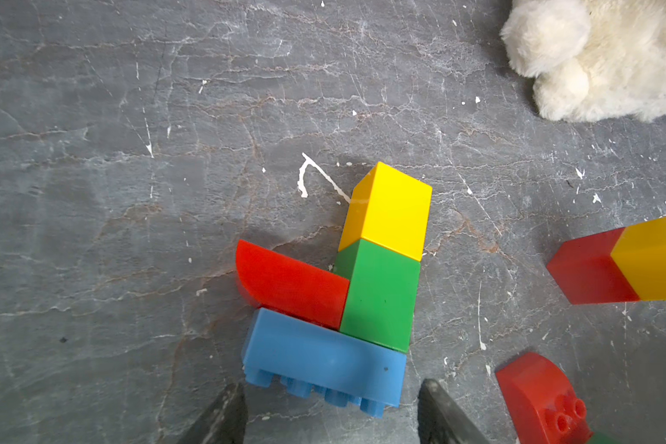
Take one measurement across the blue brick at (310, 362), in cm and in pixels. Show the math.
Real size ≈ 6.5 cm
Endpoints: (246, 342), (401, 390)
Size in pixels = √((401 - 246)² + (390 - 342)²) = 162 px
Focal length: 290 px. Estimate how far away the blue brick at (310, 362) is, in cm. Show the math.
Depth = focal length · real size / size in pixels = 290 · 6.5 / 162 = 11.6 cm
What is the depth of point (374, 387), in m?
0.11
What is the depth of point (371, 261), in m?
0.13
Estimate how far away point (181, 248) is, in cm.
13.2
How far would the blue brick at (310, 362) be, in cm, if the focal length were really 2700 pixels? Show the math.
Depth = focal length · real size / size in pixels = 2700 · 6.5 / 162 = 108.3 cm
